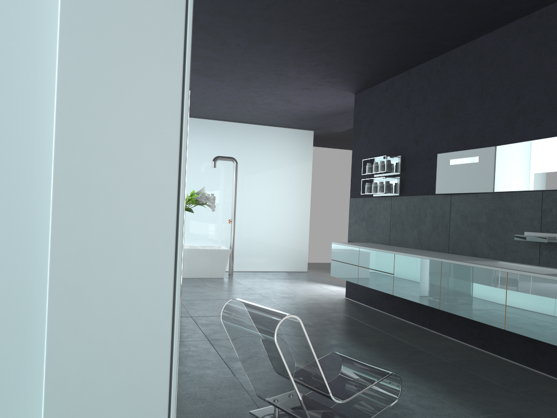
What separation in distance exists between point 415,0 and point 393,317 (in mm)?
4462

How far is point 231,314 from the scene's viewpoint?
3318 millimetres

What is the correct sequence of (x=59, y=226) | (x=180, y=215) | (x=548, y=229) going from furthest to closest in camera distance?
(x=548, y=229)
(x=180, y=215)
(x=59, y=226)

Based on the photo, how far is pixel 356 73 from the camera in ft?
25.1

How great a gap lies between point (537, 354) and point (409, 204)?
283cm

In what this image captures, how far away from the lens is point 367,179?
25.9 feet

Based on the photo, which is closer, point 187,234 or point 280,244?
point 187,234

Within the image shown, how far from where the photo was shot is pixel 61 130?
145cm

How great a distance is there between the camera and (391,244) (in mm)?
7586

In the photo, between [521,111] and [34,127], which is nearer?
[34,127]

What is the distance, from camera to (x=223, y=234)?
12.1 m

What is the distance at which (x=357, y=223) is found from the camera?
8666mm

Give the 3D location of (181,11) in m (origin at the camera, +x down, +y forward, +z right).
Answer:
(-0.67, 1.56, -0.31)

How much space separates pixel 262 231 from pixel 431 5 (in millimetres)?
8039

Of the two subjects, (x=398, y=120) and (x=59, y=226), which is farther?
(x=398, y=120)

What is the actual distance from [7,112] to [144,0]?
0.88 metres

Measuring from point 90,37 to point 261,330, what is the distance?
6.73ft

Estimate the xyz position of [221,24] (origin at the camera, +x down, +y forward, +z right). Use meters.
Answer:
(-2.39, 5.90, -0.70)

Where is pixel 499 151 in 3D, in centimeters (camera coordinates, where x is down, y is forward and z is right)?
(-78, 552, 253)

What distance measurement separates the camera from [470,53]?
6096 mm

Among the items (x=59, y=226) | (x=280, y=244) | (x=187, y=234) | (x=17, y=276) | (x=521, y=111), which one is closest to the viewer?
(x=17, y=276)

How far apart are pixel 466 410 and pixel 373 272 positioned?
2.93m

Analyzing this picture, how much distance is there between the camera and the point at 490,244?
5.61 metres
